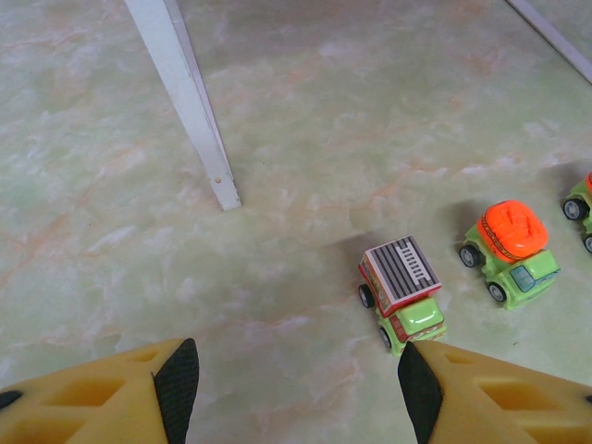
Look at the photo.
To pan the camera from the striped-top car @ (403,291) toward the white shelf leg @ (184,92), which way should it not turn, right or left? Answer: right
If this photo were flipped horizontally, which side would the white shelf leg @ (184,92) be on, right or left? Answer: right
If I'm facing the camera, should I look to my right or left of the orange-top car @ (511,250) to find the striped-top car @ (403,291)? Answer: right
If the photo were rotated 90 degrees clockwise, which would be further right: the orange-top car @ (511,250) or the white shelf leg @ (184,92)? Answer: the white shelf leg
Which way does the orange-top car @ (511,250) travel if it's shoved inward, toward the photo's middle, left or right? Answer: left
